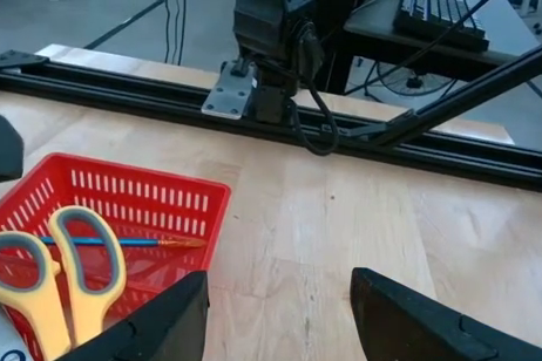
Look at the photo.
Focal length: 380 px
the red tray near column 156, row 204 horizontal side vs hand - left
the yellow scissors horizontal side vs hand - left
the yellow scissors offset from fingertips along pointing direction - 6 cm
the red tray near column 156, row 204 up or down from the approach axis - down
